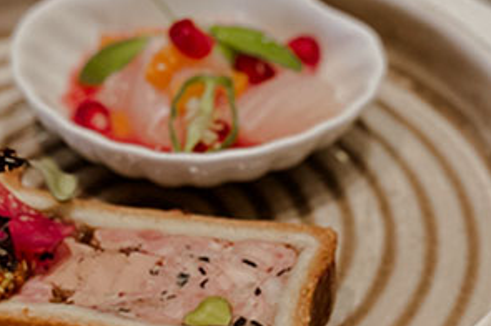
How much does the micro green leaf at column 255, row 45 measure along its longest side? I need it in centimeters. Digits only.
2.6
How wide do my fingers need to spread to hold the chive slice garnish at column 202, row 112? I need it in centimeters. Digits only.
1.9
